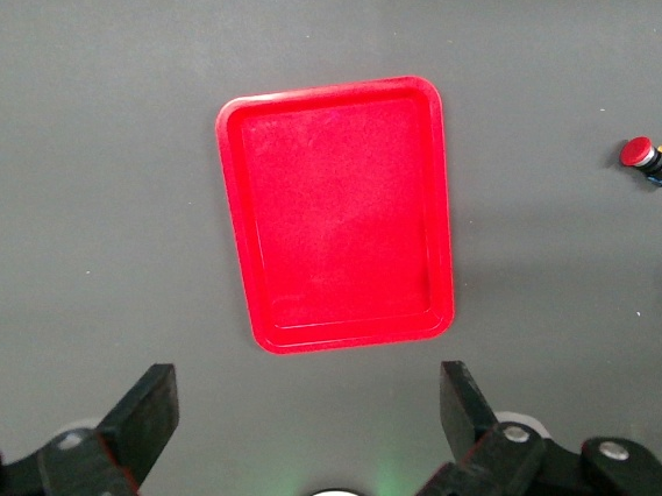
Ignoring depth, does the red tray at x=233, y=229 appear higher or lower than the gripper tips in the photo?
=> Higher
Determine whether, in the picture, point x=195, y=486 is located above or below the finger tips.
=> Below
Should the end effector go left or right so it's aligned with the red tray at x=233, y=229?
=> Left
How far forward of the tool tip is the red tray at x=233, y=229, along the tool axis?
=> 39.8cm
